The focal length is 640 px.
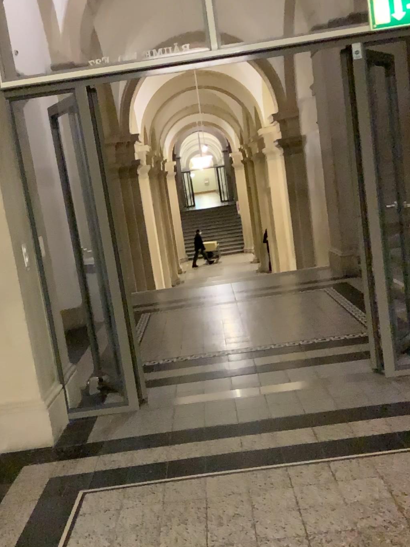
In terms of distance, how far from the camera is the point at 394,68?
14.8 feet

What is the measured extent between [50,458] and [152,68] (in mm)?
2395

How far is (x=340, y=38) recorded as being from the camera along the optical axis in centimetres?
391

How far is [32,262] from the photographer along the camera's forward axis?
397 cm

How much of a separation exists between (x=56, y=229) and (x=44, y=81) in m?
1.19

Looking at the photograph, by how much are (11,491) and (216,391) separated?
1.60m

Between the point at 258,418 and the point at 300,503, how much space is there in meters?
1.04

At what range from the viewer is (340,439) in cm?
335

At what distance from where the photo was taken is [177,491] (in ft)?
9.99

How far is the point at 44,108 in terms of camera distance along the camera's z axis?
4.34m

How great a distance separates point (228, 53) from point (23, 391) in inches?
94.6

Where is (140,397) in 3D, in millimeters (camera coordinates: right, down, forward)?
(-444, 863, 4435)

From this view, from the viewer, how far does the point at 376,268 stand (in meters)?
4.10

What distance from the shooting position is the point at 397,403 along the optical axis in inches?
146

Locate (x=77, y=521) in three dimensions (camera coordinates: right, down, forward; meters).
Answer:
(-0.57, 1.12, 2.87)

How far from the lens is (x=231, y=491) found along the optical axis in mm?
2976

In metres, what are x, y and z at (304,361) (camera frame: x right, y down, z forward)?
(0.74, 0.66, 4.79)
